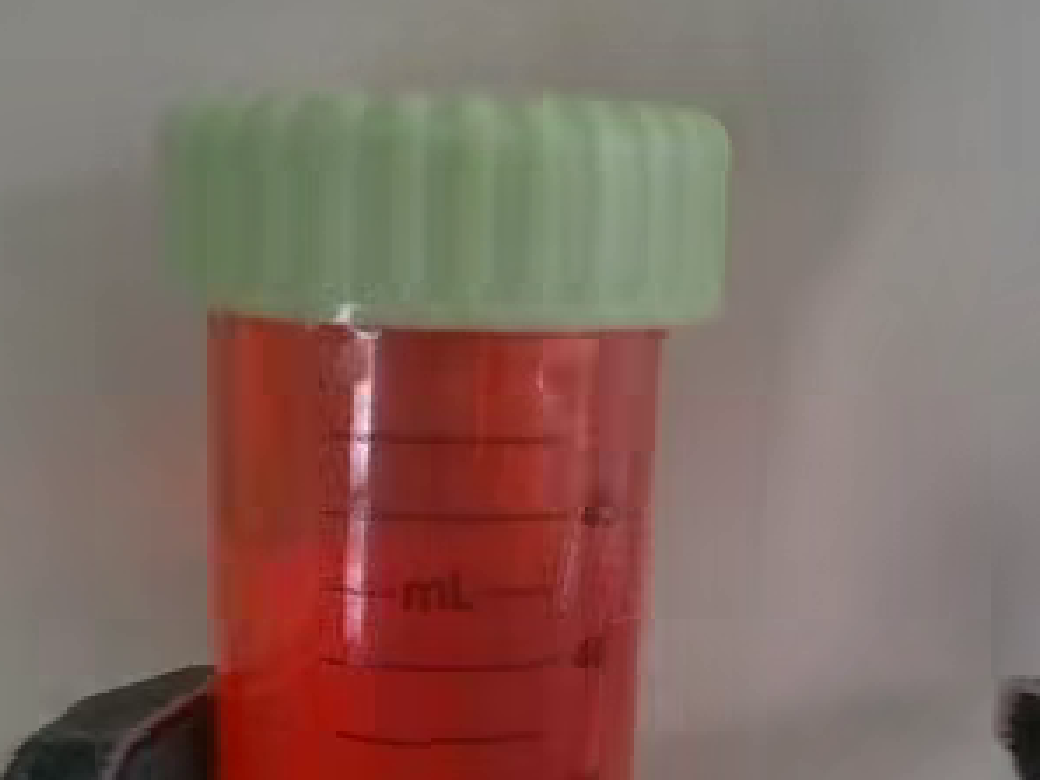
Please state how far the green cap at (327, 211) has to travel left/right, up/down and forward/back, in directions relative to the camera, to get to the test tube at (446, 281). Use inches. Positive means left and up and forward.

[-0.3, -0.2, 0.0]

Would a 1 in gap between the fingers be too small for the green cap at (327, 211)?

No

